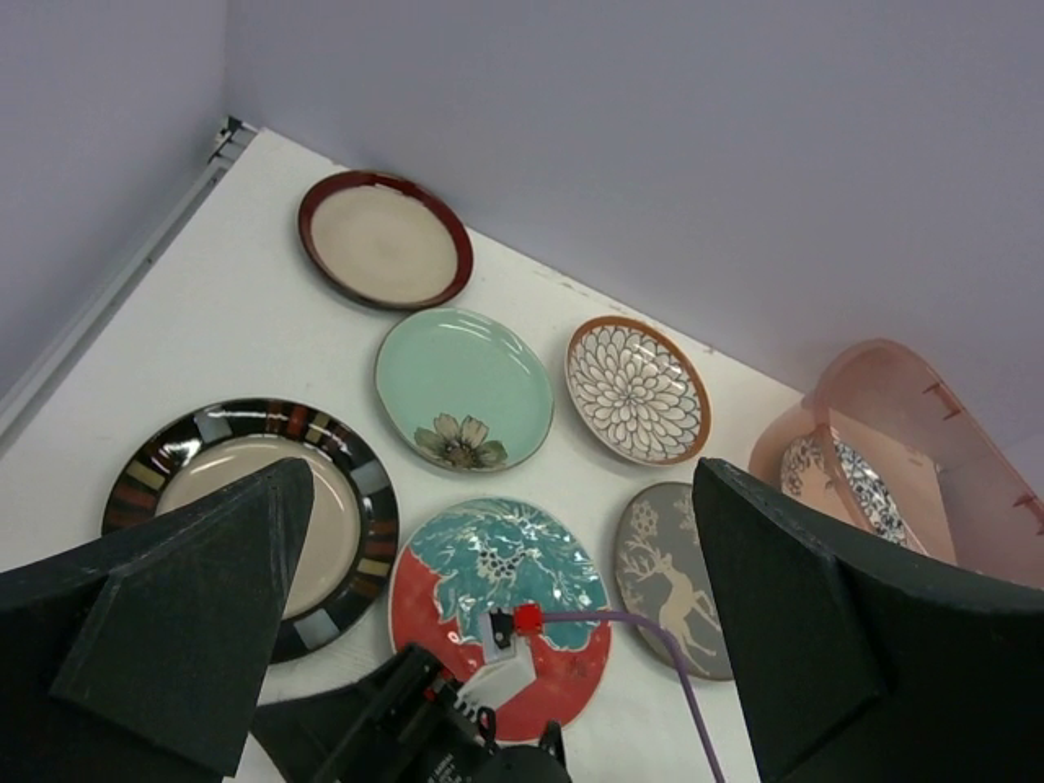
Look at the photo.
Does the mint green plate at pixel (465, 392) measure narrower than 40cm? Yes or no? Yes.
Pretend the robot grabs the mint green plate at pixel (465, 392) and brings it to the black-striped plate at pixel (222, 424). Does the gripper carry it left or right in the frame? Left.
